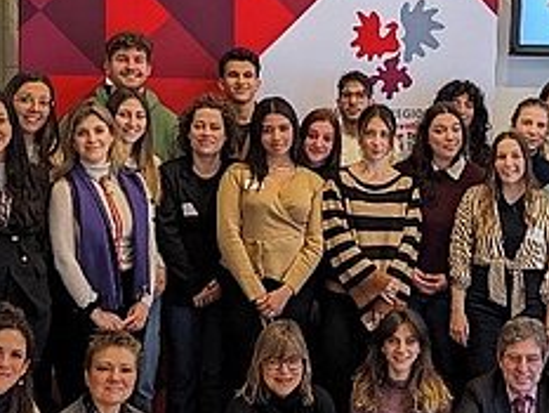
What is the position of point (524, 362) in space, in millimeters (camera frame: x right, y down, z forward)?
(719, 447, 3342)

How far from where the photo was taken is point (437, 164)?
3.76 meters

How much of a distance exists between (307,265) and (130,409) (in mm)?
784

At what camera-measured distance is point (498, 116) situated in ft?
16.0

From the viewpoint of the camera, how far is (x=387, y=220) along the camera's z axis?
12.1ft

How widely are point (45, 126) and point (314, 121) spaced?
0.86 meters

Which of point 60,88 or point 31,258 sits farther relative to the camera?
point 60,88

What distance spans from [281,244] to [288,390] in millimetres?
558

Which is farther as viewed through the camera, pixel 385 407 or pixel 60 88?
pixel 60 88

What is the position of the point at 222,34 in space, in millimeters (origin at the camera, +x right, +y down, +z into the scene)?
(-199, -661, 4457)

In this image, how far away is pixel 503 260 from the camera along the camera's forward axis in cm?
359

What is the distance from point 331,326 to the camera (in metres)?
3.79

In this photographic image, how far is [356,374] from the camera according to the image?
142 inches

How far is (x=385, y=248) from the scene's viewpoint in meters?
3.67

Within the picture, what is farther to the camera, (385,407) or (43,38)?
(43,38)

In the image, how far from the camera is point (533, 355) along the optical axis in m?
3.34

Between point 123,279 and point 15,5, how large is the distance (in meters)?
1.64

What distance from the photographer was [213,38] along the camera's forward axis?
446cm

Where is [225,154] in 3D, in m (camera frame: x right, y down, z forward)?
(-0.16, -0.17, 3.91)

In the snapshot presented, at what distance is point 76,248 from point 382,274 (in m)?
0.94

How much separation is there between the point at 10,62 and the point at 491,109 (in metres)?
1.97
